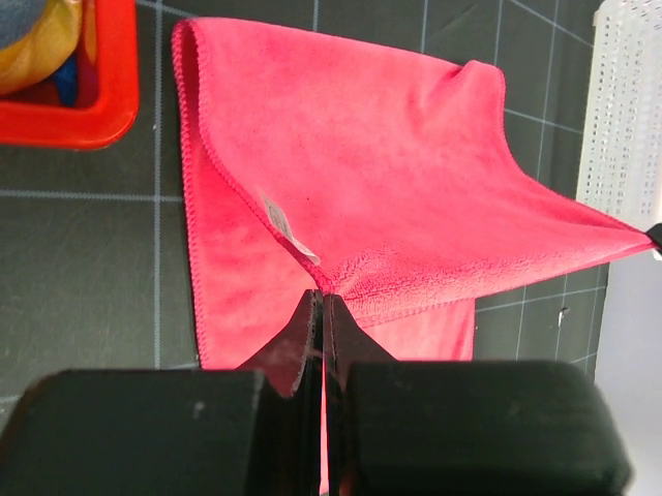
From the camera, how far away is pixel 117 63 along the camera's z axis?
151mm

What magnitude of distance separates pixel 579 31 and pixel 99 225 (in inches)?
22.34

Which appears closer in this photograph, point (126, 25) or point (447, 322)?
point (126, 25)

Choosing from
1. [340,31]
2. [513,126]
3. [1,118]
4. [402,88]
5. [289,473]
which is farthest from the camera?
[513,126]

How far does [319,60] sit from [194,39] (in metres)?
0.088

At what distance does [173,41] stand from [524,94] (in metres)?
0.372

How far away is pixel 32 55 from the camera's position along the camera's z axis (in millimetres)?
169

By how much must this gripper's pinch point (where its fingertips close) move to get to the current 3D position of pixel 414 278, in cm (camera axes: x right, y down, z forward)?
(4.1, -0.5, 3.9)

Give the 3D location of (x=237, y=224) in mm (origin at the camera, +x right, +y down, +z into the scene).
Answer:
(-63, -17, 269)

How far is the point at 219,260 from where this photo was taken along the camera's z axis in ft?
0.871

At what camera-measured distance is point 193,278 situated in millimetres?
257

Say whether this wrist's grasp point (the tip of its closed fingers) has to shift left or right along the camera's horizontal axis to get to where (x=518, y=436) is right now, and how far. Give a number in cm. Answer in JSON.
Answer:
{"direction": "right", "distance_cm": 1.8}

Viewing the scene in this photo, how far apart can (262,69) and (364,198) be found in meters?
0.110

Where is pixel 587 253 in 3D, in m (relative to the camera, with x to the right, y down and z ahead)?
(0.169, 0.002, 0.267)

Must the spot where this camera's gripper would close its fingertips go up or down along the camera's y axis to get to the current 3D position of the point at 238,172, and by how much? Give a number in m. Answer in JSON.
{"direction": "up", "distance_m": 0.067}

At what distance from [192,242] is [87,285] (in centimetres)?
6.2

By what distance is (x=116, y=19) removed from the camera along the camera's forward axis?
0.150 metres

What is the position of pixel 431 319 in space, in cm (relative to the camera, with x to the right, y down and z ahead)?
(9.7, 6.8, 39.4)

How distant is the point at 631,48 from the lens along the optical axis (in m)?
0.565

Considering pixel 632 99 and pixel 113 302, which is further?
pixel 632 99

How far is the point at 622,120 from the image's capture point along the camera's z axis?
0.583 metres

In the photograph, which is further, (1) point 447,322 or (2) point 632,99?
(2) point 632,99

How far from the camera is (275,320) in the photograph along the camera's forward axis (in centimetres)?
29.6

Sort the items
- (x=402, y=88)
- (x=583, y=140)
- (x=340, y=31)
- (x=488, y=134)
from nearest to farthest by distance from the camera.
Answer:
(x=340, y=31)
(x=402, y=88)
(x=488, y=134)
(x=583, y=140)

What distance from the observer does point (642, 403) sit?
67.5cm

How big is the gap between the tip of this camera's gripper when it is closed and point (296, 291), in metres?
0.155

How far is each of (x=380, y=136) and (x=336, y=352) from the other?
0.870 feet
